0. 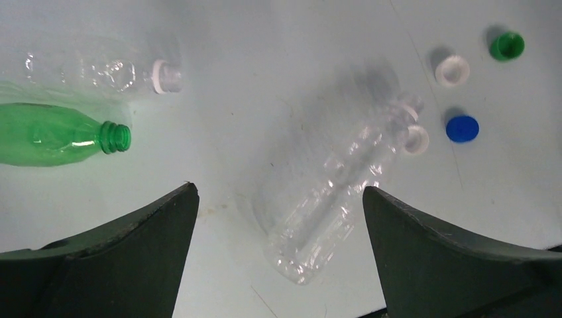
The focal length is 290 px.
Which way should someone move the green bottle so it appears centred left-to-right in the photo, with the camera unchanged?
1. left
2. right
2.
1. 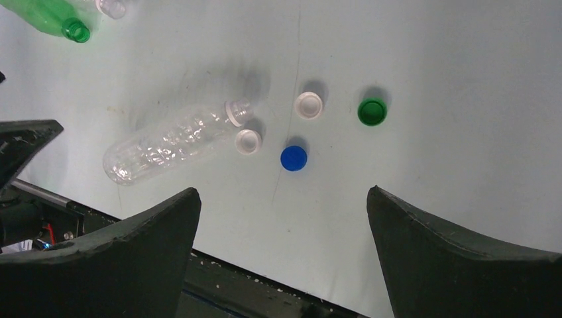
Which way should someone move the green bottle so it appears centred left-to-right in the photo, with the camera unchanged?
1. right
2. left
1.
